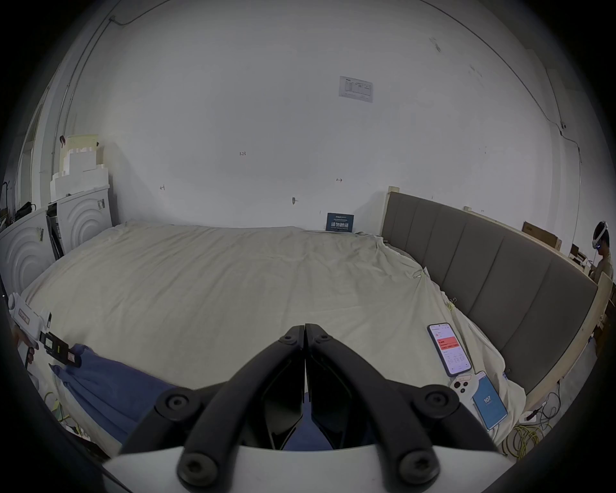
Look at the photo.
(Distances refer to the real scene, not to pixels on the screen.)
What is the direct line distance between the spot at pixel column 447, row 199 and the spot at pixel column 146, row 251? Reply in plain English.
About 1946 mm apart.
What is the direct line distance between the spot at pixel column 398, row 291 and the spot at pixel column 450, row 267? Reply in plain English.
About 205 mm apart.
What is the direct line distance between the spot at pixel column 207, row 189 and the spot at pixel column 368, row 102? Reply in plain English.
About 1179 mm apart.
Depth of the spot at pixel column 447, row 199 minus depth of the spot at pixel column 368, row 102? Reply in plain English.
253 mm.
which is deeper the spot at pixel column 450, row 267 or the spot at pixel column 337, row 364
Reply in plain English.
I'd go with the spot at pixel column 450, row 267.
Given the spot at pixel column 398, row 291 and the spot at pixel column 146, row 251, return the one closer to the camera. Reply in plain English.
The spot at pixel column 398, row 291 is nearer.
What is the distance between the camera and the spot at pixel column 207, row 189? Reply in plain English.
Maybe 1045 mm.
